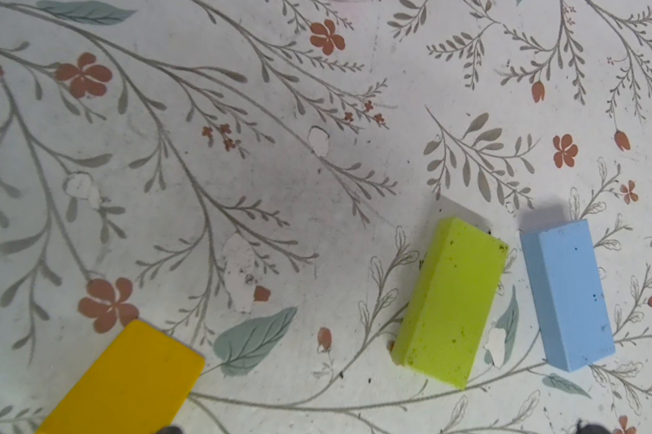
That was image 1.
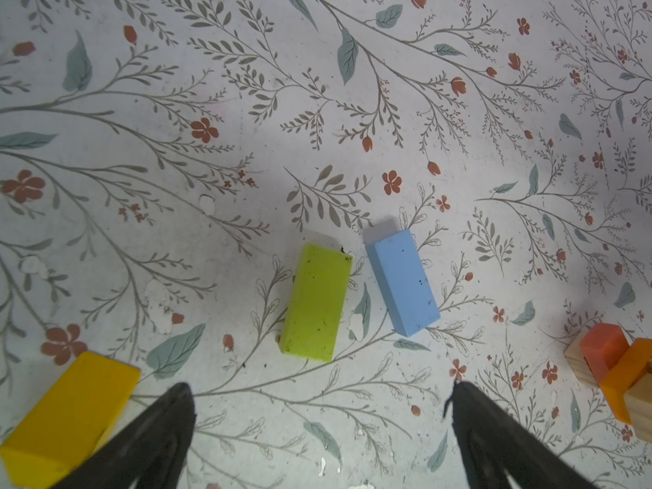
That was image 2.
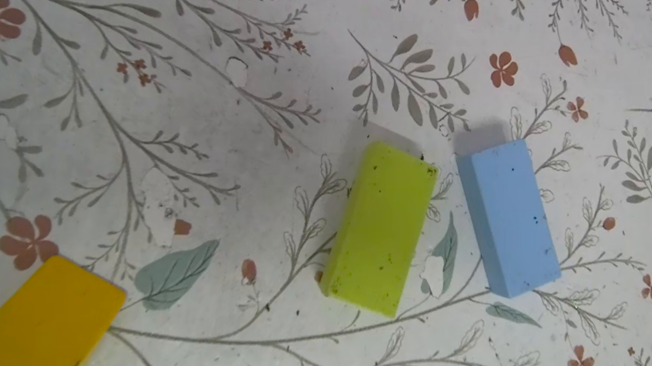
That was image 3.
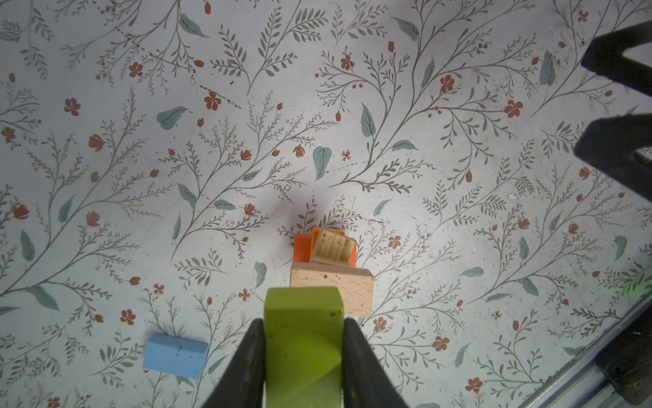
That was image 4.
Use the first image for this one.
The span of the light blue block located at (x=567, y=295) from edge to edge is 3.2 cm.
